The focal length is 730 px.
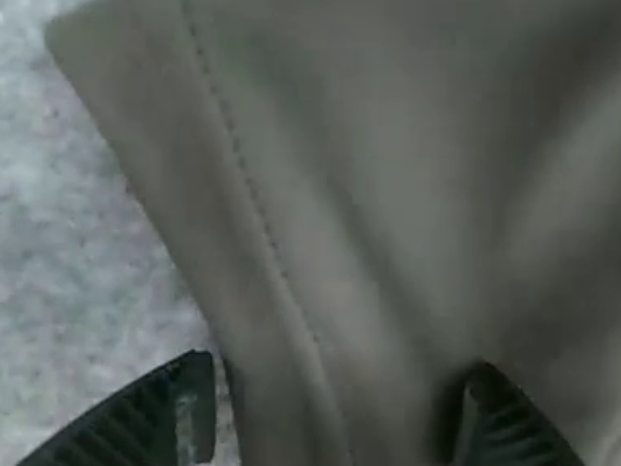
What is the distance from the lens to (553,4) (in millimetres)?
103

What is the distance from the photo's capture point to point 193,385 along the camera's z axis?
0.374 ft

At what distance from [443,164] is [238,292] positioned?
3.7cm

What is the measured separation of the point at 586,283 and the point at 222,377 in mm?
62

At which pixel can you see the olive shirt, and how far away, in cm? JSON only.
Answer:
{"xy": [460, 159], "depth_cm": 11.2}

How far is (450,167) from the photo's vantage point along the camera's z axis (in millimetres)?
112

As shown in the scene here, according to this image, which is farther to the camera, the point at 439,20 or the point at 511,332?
the point at 511,332

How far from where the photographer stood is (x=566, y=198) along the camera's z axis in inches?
4.52

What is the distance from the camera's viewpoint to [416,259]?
0.118m

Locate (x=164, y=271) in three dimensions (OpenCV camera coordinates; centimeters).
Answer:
(-2.4, 0.6, 11.7)

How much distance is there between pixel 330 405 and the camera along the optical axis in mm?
124

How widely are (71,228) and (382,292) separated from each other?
1.99 inches

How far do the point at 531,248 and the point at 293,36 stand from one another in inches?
1.99

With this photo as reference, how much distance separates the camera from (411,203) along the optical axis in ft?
0.373

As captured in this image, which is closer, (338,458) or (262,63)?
(262,63)

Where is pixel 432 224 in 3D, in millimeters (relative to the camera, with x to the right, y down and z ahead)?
(19, -1, 116)

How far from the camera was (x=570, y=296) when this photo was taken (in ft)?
0.399
